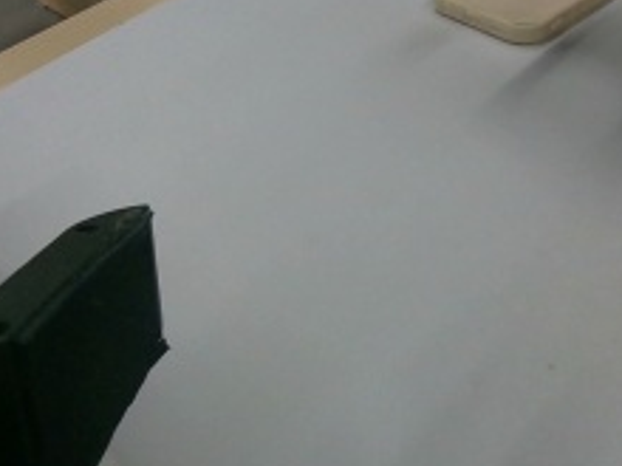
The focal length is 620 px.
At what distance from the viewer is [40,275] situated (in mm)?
77

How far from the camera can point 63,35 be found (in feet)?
1.563

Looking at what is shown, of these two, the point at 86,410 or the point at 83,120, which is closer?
the point at 86,410

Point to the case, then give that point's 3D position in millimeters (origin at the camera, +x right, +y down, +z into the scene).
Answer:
[527, 1], at (131, -141, 355)

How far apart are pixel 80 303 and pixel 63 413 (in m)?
0.012

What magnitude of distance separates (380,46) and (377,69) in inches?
0.95

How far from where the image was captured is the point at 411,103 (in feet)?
1.020

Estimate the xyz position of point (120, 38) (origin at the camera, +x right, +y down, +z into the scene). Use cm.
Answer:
(-12.7, -13.1, 41.2)

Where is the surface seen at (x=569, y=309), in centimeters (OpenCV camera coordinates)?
(9.3, 2.7, 21.5)

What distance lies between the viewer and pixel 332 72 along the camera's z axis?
0.343 meters

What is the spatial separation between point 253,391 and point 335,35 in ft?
0.771

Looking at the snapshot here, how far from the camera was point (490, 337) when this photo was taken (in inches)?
8.41

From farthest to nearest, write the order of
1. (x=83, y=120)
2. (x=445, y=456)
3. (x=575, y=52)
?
(x=83, y=120) > (x=575, y=52) > (x=445, y=456)

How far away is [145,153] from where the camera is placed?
12.59 inches

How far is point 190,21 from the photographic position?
1.354 ft

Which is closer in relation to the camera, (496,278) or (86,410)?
(86,410)

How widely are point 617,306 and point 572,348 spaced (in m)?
0.025

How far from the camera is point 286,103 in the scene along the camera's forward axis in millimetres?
329
